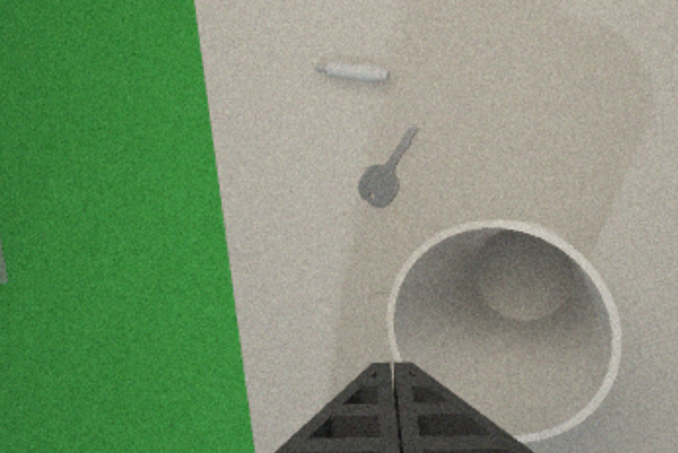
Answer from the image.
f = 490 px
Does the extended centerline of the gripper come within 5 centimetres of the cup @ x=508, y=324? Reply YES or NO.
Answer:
NO.
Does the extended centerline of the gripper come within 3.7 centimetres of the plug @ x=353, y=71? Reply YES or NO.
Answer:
NO.
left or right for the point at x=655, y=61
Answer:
right
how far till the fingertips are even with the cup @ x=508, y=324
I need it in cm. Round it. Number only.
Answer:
15
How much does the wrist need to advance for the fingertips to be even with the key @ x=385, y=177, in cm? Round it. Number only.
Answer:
21
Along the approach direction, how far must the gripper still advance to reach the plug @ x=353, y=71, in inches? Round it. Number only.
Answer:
9
